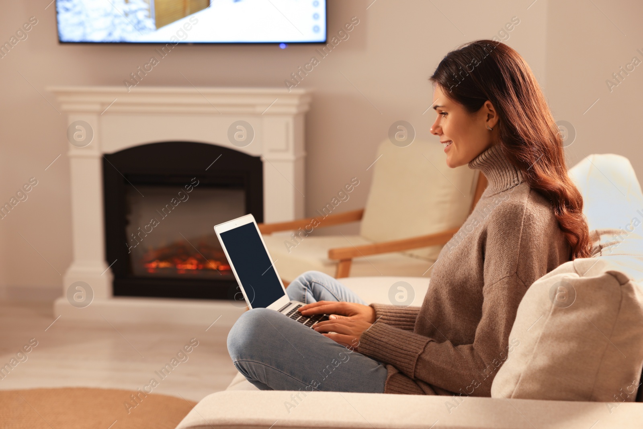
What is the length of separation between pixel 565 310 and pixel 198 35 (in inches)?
107

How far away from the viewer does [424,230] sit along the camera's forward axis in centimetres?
261

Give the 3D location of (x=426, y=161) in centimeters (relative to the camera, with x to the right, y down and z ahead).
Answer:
(50, -25, 270)

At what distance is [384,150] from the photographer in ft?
9.67

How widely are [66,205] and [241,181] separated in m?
1.13

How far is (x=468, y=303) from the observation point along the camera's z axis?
1.15 meters

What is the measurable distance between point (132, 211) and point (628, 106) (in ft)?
8.52

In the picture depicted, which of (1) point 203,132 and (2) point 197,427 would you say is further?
(1) point 203,132

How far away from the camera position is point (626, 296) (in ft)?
2.62

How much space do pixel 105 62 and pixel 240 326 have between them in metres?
2.61

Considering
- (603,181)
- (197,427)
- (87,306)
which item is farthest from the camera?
(87,306)

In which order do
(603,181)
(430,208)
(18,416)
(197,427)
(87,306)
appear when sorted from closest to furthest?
(197,427), (603,181), (18,416), (430,208), (87,306)

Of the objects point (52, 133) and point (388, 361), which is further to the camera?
point (52, 133)

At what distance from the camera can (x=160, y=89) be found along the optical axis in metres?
2.91

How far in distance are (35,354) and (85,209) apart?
2.74 ft

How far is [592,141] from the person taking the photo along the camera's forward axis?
282cm

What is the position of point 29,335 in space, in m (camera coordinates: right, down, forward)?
(-1.46, 0.60, 2.86)

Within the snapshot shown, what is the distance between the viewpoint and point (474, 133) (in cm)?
120

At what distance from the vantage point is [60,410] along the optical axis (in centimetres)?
206

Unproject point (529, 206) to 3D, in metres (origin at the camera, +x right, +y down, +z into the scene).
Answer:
(0.38, -0.01, 1.05)

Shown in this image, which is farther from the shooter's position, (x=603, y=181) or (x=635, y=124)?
(x=635, y=124)

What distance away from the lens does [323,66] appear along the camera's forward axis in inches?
124

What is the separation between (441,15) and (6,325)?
281 cm
